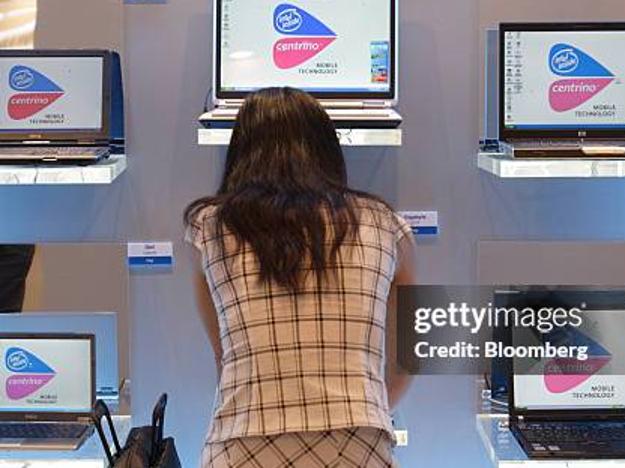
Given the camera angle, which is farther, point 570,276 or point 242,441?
point 570,276

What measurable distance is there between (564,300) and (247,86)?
1059 mm

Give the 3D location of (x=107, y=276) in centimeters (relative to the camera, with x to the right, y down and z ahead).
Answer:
(-57, 12, 319)

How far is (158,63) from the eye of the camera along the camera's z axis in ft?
10.3

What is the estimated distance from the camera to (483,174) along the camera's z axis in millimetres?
3200

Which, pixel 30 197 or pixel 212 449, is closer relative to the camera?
pixel 212 449

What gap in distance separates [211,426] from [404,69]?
1.33 meters

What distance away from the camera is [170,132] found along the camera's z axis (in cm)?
317

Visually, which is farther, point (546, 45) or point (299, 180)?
point (546, 45)

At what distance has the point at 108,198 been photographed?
3.20m

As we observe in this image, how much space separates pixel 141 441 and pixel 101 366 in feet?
2.00

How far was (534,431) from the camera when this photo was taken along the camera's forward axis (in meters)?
2.95

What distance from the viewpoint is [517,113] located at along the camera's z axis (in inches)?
118

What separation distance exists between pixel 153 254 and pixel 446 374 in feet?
2.93

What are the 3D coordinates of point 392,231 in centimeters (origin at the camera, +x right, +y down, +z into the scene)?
(15, 0, 220)

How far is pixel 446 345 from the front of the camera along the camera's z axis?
331 cm

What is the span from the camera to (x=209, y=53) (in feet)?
10.3

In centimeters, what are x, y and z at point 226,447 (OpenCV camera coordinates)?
(-16, 40, 214)

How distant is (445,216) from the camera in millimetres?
3210

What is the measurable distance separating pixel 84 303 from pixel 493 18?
1.37 metres

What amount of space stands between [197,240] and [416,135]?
115cm
